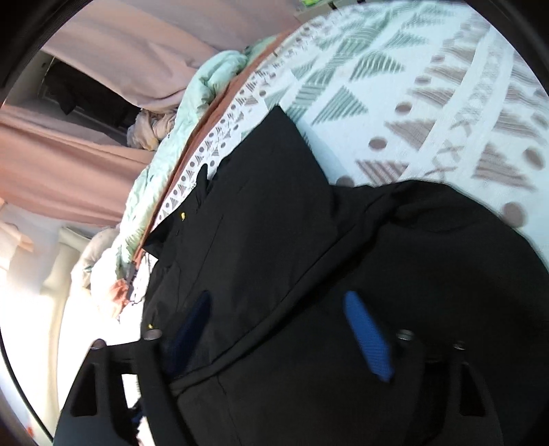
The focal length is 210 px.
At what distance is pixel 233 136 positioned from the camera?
1.220 ft

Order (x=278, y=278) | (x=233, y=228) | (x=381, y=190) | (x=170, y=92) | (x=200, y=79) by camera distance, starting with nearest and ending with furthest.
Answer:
(x=381, y=190)
(x=278, y=278)
(x=233, y=228)
(x=200, y=79)
(x=170, y=92)

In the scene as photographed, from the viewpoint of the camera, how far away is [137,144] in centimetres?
103.8

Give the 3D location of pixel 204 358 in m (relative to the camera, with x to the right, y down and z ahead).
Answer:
(-0.081, 0.133, 0.196)

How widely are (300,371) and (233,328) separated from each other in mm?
80

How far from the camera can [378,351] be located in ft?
0.208

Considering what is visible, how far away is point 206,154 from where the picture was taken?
0.459m

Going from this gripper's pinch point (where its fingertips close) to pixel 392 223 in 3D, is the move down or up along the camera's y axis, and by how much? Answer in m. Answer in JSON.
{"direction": "up", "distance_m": 0.044}

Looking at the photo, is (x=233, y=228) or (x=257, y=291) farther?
(x=233, y=228)

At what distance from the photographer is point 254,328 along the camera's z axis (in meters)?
0.158

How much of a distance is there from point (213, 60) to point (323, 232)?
1054 mm

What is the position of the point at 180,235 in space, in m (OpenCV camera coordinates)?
(-0.183, -0.001, 0.372)

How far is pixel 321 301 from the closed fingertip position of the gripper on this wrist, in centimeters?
2.8

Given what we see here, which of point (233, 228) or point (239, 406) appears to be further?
point (233, 228)

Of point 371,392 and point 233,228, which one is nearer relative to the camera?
point 371,392

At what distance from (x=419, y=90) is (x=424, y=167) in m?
0.088

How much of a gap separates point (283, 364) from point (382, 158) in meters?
0.168

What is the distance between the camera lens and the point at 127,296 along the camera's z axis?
67.8cm

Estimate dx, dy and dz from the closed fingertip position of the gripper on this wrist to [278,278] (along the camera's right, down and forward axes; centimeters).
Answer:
(-0.1, -0.5, 3.0)

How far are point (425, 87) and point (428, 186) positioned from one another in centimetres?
11.3

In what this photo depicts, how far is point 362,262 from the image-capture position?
0.122m

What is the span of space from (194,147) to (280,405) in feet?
2.298

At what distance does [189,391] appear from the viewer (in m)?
0.199

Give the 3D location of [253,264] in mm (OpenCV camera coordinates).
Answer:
(-22, 25, 187)

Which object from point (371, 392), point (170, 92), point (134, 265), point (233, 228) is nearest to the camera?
point (371, 392)

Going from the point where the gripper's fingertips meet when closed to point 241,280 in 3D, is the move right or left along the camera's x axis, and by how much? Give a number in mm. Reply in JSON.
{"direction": "left", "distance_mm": 35}

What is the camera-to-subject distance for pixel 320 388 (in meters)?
0.104
